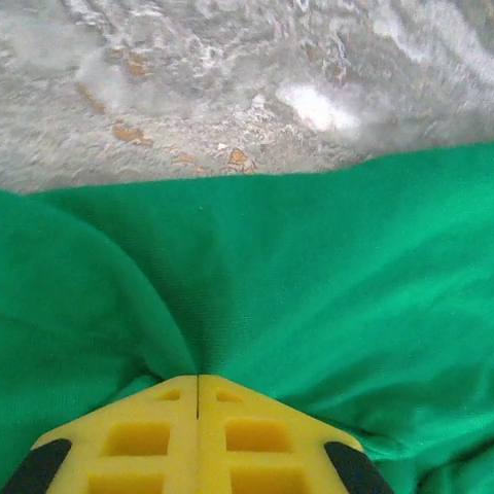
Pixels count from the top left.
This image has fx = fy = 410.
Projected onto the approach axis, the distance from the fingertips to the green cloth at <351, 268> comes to 0.041 meters.
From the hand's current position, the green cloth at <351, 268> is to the right.
